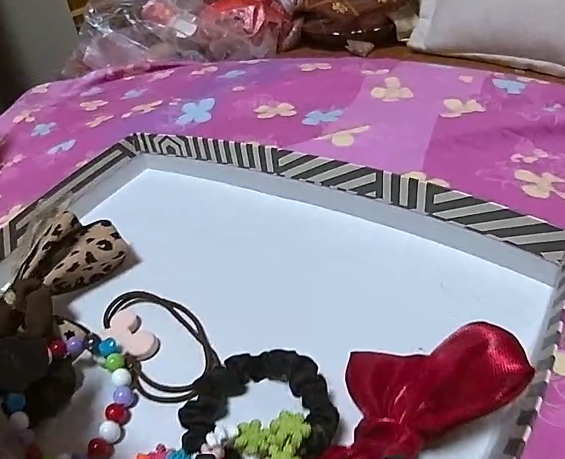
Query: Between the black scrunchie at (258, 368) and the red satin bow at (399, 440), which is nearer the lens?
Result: The red satin bow.
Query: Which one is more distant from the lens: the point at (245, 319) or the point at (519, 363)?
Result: The point at (245, 319).
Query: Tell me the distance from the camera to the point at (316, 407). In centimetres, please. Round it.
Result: 15 cm.
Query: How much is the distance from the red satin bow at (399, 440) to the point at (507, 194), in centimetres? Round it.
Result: 22 cm.
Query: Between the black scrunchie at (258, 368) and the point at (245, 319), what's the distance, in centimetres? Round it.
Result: 4 cm.
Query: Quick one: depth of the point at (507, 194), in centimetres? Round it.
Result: 29 cm.
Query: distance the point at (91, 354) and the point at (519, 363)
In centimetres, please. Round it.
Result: 19 cm.
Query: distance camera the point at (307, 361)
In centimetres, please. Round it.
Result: 17 cm.
